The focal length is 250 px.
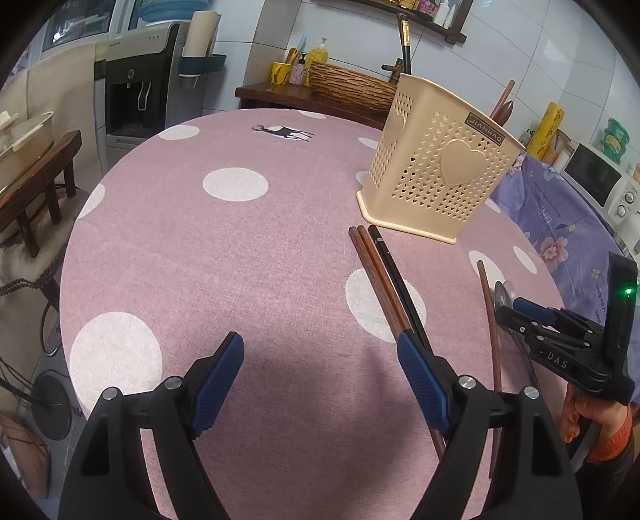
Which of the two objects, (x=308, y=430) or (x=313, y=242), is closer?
(x=308, y=430)

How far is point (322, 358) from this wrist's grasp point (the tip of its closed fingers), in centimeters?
2.2

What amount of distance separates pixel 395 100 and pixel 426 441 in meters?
0.285

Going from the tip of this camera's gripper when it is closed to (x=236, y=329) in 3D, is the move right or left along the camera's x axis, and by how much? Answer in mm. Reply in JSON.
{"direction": "left", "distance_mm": 50}

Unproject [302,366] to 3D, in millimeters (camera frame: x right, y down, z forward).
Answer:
(-11, 57, 134)

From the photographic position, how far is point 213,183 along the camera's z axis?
8.91 inches

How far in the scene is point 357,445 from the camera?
10.8 centimetres

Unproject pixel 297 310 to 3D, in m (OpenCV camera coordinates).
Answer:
(-0.015, 0.027, 0.158)

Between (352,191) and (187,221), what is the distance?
190mm

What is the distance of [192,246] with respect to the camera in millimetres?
168

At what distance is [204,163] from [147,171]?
0.234 ft

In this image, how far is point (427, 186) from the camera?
0.709 feet

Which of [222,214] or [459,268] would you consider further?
[459,268]

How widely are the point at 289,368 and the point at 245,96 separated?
879 mm

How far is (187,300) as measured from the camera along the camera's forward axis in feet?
0.455

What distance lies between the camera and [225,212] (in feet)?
0.662

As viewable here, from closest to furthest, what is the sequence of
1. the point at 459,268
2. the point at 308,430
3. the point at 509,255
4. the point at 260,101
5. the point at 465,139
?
1. the point at 308,430
2. the point at 465,139
3. the point at 459,268
4. the point at 509,255
5. the point at 260,101

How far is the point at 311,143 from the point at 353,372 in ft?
1.161

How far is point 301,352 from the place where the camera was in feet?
0.458

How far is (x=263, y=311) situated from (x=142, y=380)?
0.289 ft

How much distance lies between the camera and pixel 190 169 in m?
0.234

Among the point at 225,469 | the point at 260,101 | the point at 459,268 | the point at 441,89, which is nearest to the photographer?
the point at 225,469

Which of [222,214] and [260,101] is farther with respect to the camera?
[260,101]

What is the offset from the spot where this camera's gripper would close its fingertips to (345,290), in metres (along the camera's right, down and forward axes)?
(0.019, -0.018, 0.050)

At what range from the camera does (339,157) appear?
13.93 inches

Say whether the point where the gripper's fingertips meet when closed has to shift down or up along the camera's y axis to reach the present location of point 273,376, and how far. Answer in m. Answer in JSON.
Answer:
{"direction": "down", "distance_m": 0.025}

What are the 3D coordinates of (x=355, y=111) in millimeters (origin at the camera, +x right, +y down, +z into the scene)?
(118, -532, 702)
